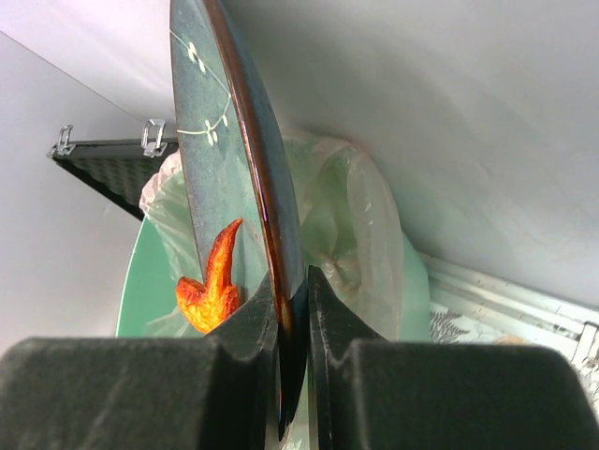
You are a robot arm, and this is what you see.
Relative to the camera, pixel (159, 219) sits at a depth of 31.9 cm.
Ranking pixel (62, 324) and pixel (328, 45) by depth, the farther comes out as pixel (62, 324).
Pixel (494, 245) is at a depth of 29.7 cm.
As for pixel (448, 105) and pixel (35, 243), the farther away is pixel (35, 243).
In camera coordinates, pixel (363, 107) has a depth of 18.7 cm.
